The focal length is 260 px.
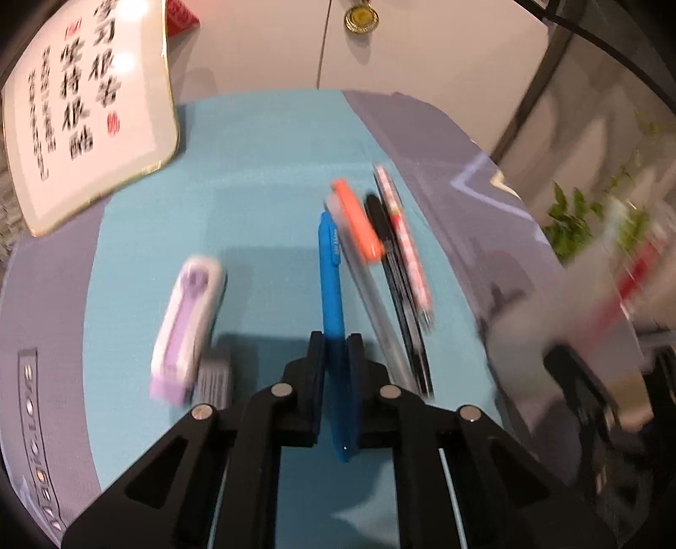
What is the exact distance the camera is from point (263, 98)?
253mm

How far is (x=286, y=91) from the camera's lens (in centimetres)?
27.2

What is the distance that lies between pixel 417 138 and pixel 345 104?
0.100m

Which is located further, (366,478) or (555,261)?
(555,261)

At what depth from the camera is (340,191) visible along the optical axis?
0.170 m

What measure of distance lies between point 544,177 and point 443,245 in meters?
0.671

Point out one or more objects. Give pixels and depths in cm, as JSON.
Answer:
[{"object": "blue pen", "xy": [329, 270], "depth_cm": 14.0}]

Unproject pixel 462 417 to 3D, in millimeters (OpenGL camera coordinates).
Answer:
(37, -43, -64)

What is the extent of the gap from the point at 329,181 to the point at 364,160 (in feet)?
0.151

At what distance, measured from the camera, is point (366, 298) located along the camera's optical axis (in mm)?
144

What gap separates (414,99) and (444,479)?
1.457 ft

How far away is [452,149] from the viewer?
0.249 m

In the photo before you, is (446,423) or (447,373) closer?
(446,423)

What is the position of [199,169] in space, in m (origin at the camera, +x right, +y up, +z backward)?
(-0.112, 0.086, -0.174)

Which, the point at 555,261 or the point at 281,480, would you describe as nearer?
the point at 281,480

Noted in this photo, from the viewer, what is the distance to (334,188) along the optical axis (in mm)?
177

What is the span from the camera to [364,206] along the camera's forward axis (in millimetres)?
175

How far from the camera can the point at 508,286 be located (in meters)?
0.167
